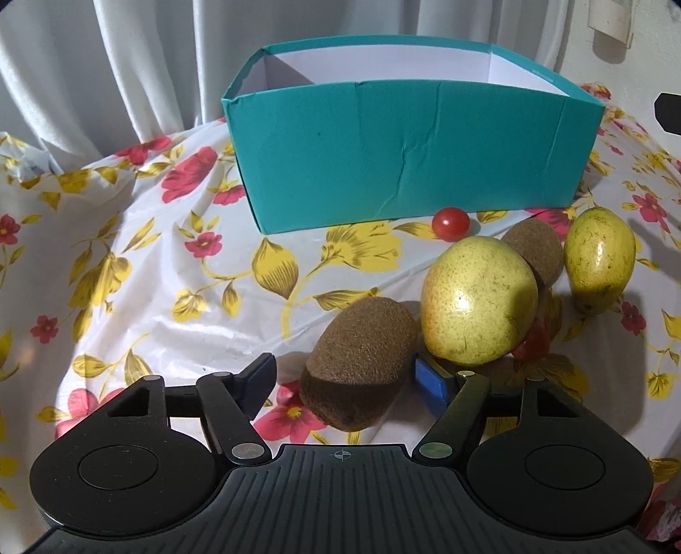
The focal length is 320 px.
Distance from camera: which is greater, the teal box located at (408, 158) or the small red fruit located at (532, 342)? The teal box.
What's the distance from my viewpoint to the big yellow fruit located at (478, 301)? 12.8cm.
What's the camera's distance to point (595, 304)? 15.4cm.
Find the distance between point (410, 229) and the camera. 22.9cm.
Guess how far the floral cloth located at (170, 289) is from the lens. 20.5cm.
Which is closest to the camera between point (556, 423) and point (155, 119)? Point (556, 423).
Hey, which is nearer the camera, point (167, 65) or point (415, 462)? Point (415, 462).
